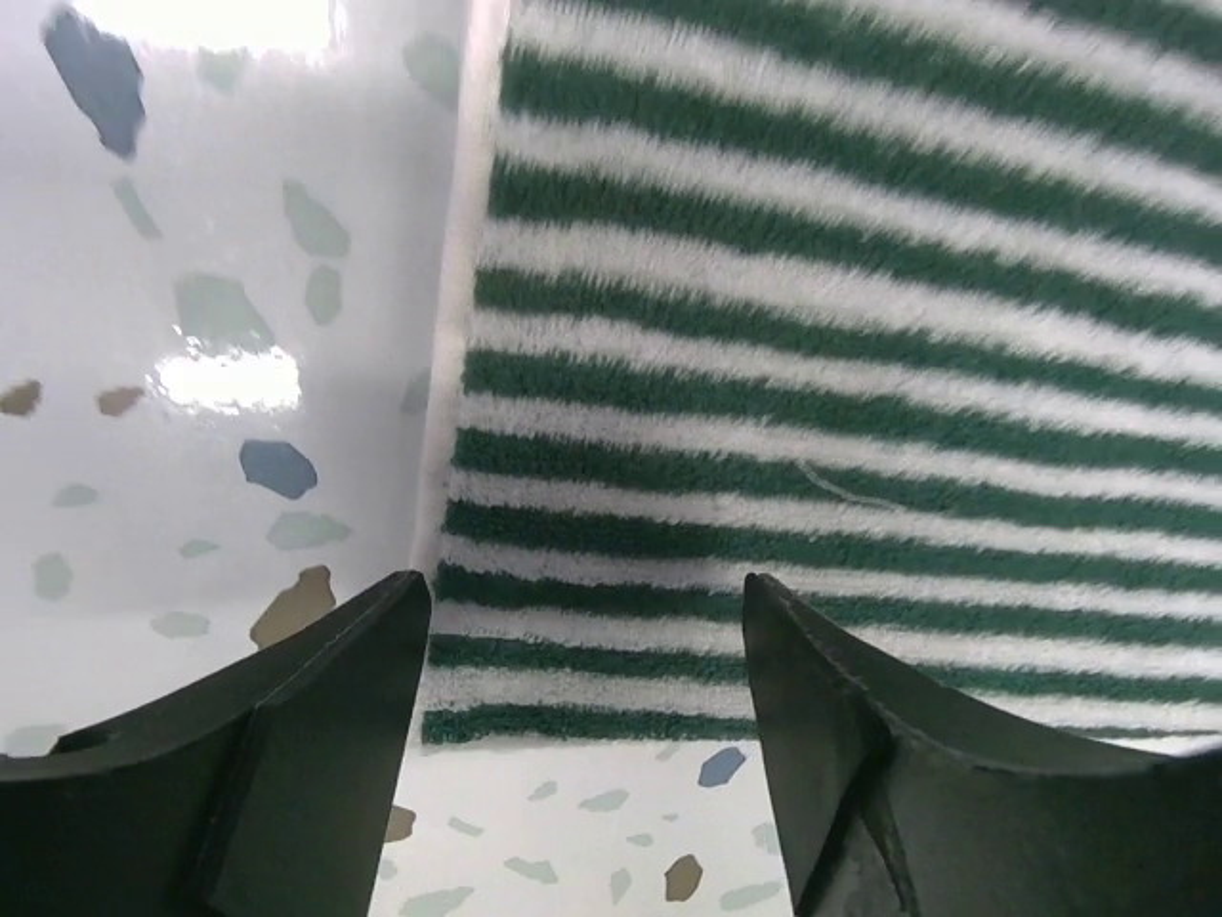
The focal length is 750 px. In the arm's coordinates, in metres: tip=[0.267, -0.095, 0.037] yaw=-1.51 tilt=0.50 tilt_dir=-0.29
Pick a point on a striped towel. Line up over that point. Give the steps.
Striped towel: at (846, 314)
Where the gripper would land: (566, 533)
Error right in the image ≈ 0.062 m
Error up in the image ≈ 0.048 m
Image right, in the arm's axes = (cos(yaw), sin(yaw)) = (cos(-1.51), sin(-1.51)) = (0.061, -0.998)
Image up, in the arm's axes = (-sin(yaw), cos(yaw)) = (0.998, 0.061)
Move = error right × image right + error up × image up = 0.062 × (0.061, -0.998) + 0.048 × (0.998, 0.061) = (0.052, -0.059) m
New position = tip + move = (0.267, -0.095) + (0.052, -0.059) = (0.319, -0.154) m
Distance to move = √(0.052² + (-0.059)²) = 0.079 m
Already lined up (within 0.02 m)? 0.079 ≥ 0.02, so no
